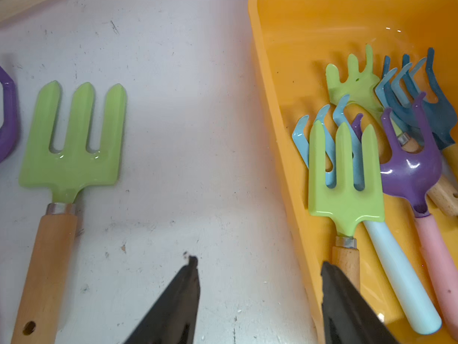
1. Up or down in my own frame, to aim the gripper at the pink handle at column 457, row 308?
Down
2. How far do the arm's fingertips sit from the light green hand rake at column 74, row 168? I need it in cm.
18.6cm
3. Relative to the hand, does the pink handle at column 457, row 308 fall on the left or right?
Right
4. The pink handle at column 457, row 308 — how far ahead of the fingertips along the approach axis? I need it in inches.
2.7in
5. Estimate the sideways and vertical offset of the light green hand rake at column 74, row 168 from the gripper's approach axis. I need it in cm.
Left: 14.9cm, then down: 2.4cm
